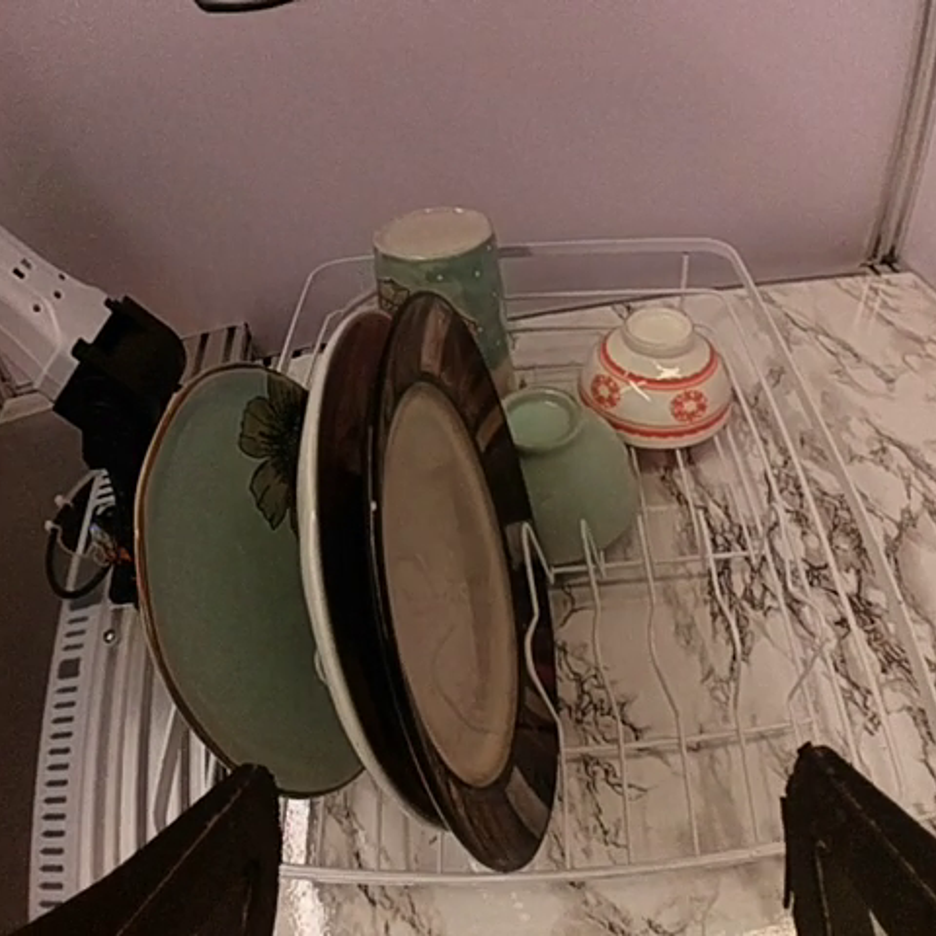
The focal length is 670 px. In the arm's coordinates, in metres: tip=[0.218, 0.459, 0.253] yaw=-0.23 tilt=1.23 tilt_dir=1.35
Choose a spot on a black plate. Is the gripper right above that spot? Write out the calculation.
Black plate: at (449, 502)
Where the gripper would land: (539, 930)
Gap right in the picture ≈ -0.034 m
Gap up in the picture ≈ 0.158 m
Picture right, in the arm's axes = (cos(yaw), sin(yaw)) = (cos(-0.23), sin(-0.23)) = (0.974, -0.228)
Picture up, in the arm's axes = (-sin(yaw), cos(yaw)) = (0.228, 0.974)
Move = gap right × picture right + gap up × picture up = -0.034 × (0.974, -0.228) + 0.158 × (0.228, 0.974) = (0.003, 0.162) m
Goal = tip + move = (0.218, 0.459) + (0.003, 0.162) = (0.221, 0.621) m
Distance to move = √(0.003² + 0.162²) = 0.162 m
Lined up (within 0.02 m)? 0.162 ≥ 0.02, so no
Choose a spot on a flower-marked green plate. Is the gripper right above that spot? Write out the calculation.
Flower-marked green plate: at (229, 628)
Where the gripper would land: (539, 930)
Gap right in the picture ≈ -0.117 m
Gap up in the picture ≈ 0.094 m
Picture right, in the arm's axes = (cos(yaw), sin(yaw)) = (cos(-0.23), sin(-0.23)) = (0.974, -0.228)
Picture up, in the arm's axes = (-sin(yaw), cos(yaw)) = (0.228, 0.974)
Move = gap right × picture right + gap up × picture up = -0.117 × (0.974, -0.228) + 0.094 × (0.228, 0.974) = (-0.093, 0.118) m
Goal = tip + move = (0.218, 0.459) + (-0.093, 0.118) = (0.125, 0.577) m
Distance to move = √((-0.093)² + 0.118²) = 0.150 m
Lined up (within 0.02 m)? 0.150 ≥ 0.02, so no
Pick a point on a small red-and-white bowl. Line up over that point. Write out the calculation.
Small red-and-white bowl: at (652, 379)
Where the gripper would land: (539, 930)
Gap right in the picture ≈ 0.080 m
Gap up in the picture ≈ 0.305 m
Picture right, in the arm's axes = (cos(yaw), sin(yaw)) = (cos(-0.23), sin(-0.23)) = (0.974, -0.228)
Picture up, in the arm's axes = (-sin(yaw), cos(yaw)) = (0.228, 0.974)
Move = gap right × picture right + gap up × picture up = 0.080 × (0.974, -0.228) + 0.305 × (0.228, 0.974) = (0.147, 0.279) m
Goal = tip + move = (0.218, 0.459) + (0.147, 0.279) = (0.365, 0.738) m
Distance to move = √(0.147² + 0.279²) = 0.315 m
Lined up before the move (within 0.02 m)? 0.315 ≥ 0.02, so no
